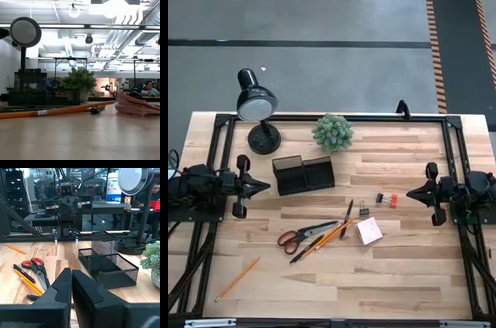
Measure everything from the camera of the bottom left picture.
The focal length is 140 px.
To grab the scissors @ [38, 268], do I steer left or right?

Left.

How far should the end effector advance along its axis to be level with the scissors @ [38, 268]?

~12.9 in.

